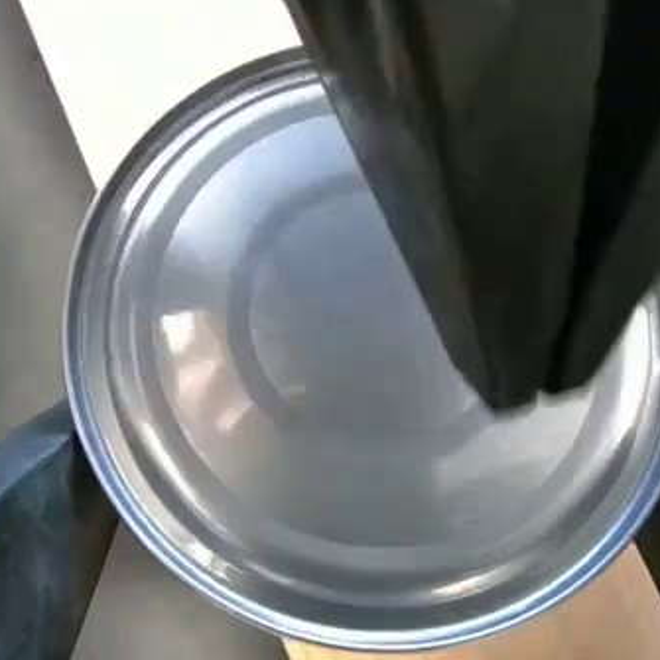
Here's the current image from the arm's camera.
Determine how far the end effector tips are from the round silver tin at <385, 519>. 22 mm
